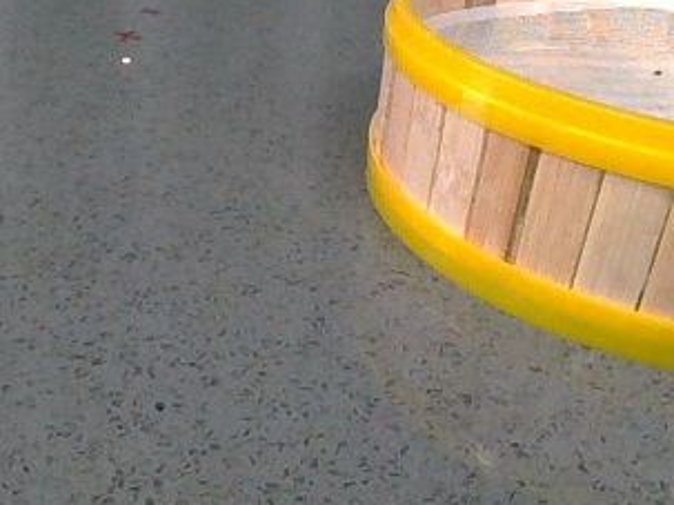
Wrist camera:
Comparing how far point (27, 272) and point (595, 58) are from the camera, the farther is point (595, 58).
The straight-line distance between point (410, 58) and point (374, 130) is 0.053 m.
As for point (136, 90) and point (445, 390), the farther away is point (136, 90).
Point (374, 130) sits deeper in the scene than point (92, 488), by 0.137 m.
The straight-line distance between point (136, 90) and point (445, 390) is 0.235 m.
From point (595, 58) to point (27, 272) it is 0.257 m.
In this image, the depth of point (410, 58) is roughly 0.276 m.
